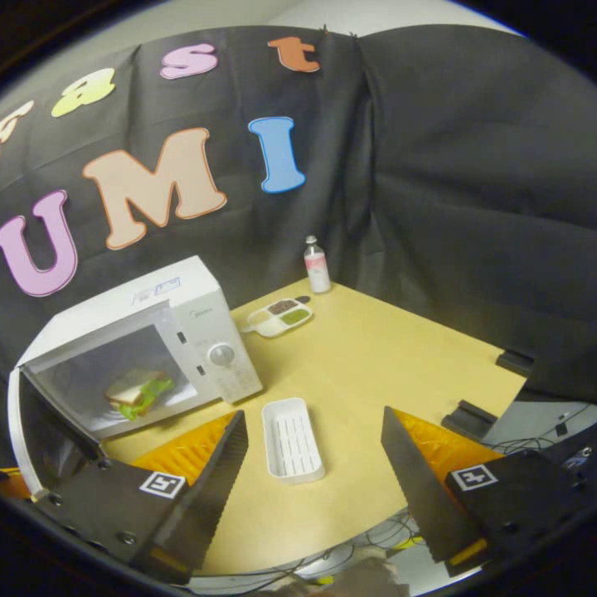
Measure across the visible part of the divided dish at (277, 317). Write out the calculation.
Actual size ≈ 17.7 cm
Edges: (249, 331), (306, 305)
Apparent size = sqrt((306 - 249)^2 + (331 - 305)^2) = 63 px
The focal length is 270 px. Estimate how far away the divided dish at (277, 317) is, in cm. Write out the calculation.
Distance = focal length * actual size / apparent size = 270 * 17.7 / 63 = 75.9 cm
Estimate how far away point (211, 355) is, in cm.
39.6
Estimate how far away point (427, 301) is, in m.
1.056
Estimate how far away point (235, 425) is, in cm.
12.3
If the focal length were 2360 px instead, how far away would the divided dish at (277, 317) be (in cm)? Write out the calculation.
Distance = focal length * actual size / apparent size = 2360 * 17.7 / 63 = 663.0 cm
